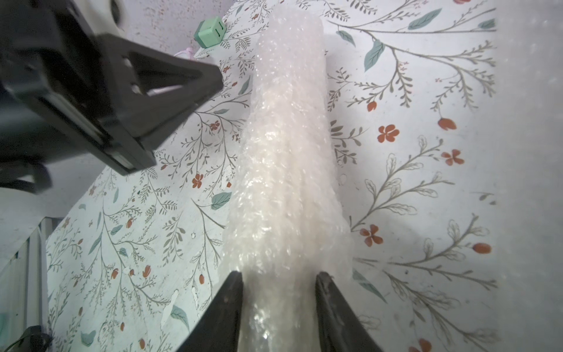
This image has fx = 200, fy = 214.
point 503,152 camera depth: 12.7 centimetres
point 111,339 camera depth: 20.0 centimetres
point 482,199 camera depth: 12.3 centimetres
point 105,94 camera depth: 11.1 centimetres
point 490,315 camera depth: 10.3 centimetres
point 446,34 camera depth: 17.8 centimetres
